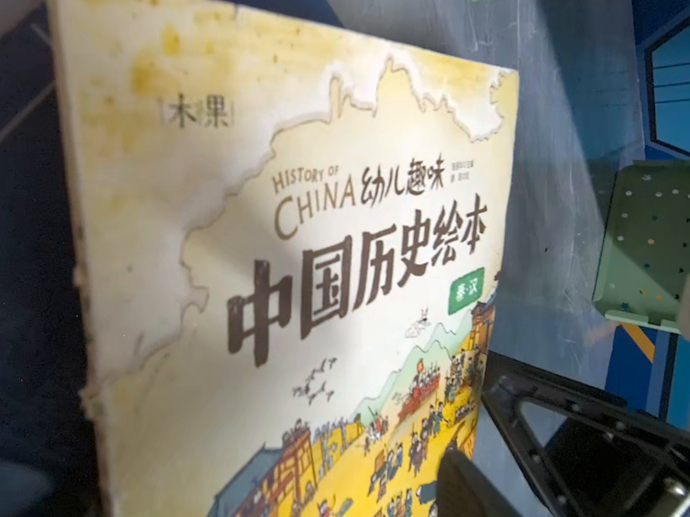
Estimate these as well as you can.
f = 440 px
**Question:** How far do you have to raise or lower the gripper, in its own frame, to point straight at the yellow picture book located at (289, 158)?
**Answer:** Up 5.8 centimetres.

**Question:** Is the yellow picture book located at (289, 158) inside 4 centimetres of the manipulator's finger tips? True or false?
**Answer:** False.

